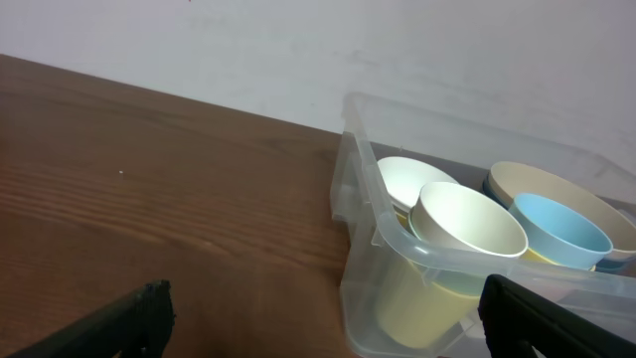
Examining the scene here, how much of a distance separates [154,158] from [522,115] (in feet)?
2.08

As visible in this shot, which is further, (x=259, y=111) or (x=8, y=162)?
(x=259, y=111)

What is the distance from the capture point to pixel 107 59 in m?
0.56

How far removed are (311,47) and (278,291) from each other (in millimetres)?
414

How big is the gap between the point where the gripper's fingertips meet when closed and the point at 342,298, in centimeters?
22.1

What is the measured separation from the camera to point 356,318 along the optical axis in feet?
0.84

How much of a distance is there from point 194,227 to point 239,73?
337 millimetres

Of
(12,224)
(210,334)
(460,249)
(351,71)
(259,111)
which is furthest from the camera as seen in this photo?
(259,111)

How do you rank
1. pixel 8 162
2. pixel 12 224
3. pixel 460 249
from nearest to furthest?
pixel 460 249, pixel 12 224, pixel 8 162

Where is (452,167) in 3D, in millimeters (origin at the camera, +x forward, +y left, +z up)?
(463, -190, 18)

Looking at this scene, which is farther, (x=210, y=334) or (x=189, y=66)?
(x=189, y=66)

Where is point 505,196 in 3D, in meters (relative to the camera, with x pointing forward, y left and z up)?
(0.359, -0.207, -0.019)

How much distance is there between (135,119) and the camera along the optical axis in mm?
483

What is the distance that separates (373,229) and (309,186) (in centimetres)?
25.4

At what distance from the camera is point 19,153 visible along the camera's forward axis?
355mm

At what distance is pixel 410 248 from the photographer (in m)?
0.18

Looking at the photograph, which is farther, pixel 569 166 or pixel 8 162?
pixel 569 166

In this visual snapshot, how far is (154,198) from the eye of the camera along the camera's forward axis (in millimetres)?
353

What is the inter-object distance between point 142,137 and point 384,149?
335 millimetres

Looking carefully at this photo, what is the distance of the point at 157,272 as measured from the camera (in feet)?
0.91

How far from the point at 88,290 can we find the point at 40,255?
0.06 meters

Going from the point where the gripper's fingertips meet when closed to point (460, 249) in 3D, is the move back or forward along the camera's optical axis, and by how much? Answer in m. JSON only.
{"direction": "forward", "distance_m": 0.098}

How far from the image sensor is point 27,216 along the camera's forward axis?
29.2 centimetres

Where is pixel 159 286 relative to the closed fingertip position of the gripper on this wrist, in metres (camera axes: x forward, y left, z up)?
(-0.006, 0.044, 0.004)

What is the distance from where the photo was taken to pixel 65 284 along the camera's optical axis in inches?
9.78

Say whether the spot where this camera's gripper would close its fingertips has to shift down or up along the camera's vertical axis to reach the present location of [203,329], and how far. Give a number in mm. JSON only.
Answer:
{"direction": "down", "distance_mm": 82}

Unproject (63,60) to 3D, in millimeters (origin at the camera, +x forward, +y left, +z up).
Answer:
(561, 452, 210)
